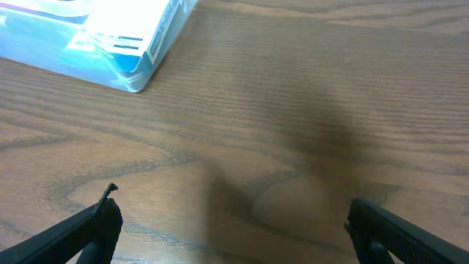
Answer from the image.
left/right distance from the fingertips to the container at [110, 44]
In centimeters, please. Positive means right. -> -11.0
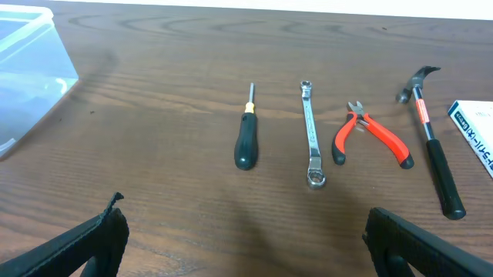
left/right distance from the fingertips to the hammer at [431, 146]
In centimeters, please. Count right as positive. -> +19.6
